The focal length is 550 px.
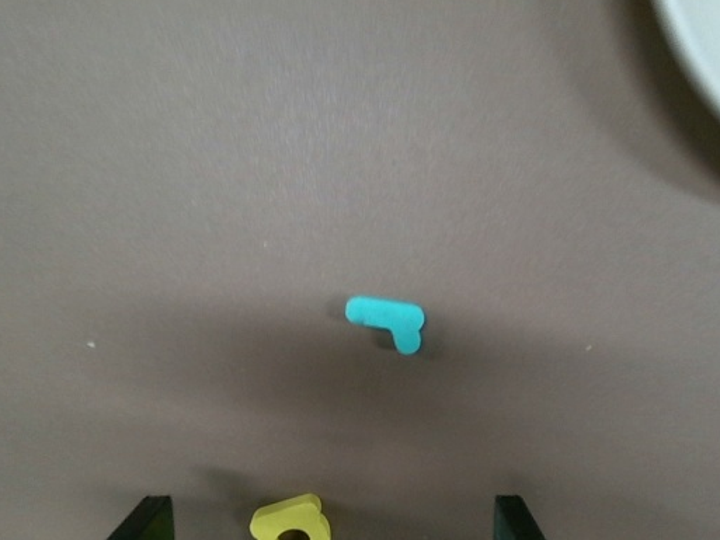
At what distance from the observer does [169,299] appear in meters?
0.178

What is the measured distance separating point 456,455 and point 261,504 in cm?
6.9

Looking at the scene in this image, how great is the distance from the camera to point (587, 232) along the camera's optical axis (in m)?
0.180

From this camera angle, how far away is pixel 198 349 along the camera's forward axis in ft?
0.589

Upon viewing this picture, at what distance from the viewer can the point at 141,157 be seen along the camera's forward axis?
0.176 metres

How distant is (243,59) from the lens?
0.175 meters

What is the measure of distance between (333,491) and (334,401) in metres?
0.032

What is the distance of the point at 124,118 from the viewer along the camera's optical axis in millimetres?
175

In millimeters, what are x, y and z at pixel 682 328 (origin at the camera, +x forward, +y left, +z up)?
(183, -111, -20)

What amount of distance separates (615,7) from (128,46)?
0.507 feet

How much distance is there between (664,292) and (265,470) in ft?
0.488

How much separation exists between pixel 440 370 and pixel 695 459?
0.321 ft

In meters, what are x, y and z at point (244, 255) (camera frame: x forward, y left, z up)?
(0.178, 0.037, 0.004)

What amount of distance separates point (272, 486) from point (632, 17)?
0.194 m

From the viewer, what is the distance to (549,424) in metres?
0.184

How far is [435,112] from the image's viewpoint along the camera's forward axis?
0.177m

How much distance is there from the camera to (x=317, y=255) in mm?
179

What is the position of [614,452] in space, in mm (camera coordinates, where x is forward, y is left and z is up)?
(185, -89, -64)
